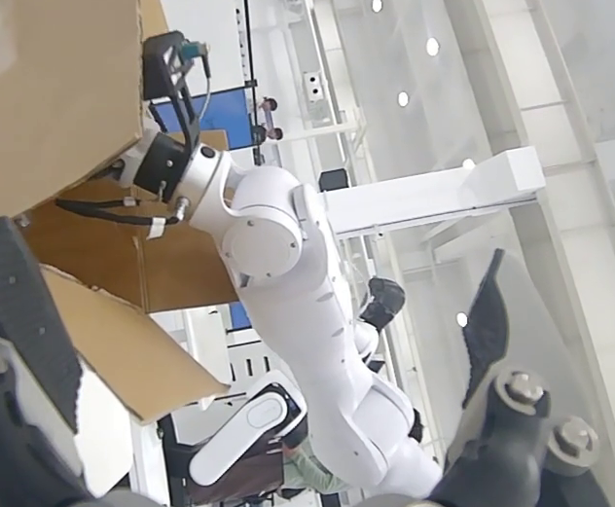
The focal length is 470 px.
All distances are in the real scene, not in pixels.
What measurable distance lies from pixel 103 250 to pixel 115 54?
35.6 centimetres

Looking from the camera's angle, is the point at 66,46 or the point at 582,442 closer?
the point at 582,442

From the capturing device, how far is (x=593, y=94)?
455.6 centimetres

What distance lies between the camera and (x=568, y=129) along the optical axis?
4745 mm

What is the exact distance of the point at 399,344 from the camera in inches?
265.72

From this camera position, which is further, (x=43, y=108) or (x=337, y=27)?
(x=337, y=27)

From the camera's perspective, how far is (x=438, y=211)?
5.459 metres

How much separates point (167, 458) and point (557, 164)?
441.6cm

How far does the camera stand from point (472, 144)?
217.76 inches

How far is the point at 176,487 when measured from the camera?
2038 mm

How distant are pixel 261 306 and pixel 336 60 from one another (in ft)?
22.655

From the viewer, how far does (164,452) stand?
2058 millimetres

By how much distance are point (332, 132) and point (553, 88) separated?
2.830m

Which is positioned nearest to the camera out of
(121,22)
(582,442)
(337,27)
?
(582,442)

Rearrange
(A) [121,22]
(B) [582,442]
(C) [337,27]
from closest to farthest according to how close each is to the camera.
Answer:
(B) [582,442] → (A) [121,22] → (C) [337,27]

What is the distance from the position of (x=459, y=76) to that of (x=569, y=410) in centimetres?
602.0

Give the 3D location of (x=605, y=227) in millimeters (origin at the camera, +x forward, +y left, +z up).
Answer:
(4691, -2862, 255)

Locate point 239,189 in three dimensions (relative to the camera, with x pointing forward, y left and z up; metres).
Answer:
(0.434, 0.063, 0.061)

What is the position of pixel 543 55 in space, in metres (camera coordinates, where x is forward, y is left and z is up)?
(4.777, -2.382, 2.000)

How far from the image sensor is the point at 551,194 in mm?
4690

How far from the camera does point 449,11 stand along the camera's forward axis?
542.4 centimetres

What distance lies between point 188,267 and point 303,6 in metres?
6.942
